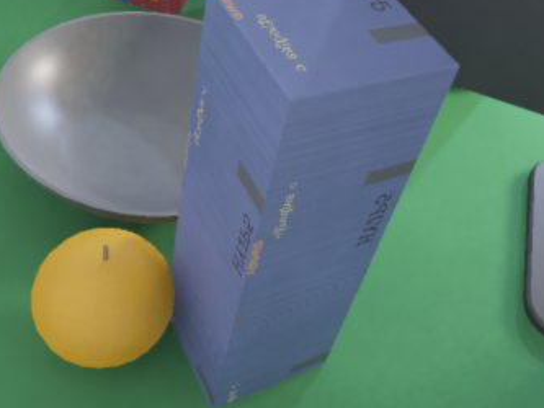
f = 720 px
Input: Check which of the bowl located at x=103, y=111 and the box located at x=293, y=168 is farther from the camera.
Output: the bowl
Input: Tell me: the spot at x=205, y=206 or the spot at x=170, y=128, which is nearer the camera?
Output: the spot at x=205, y=206
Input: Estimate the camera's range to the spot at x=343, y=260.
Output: 32.5 cm
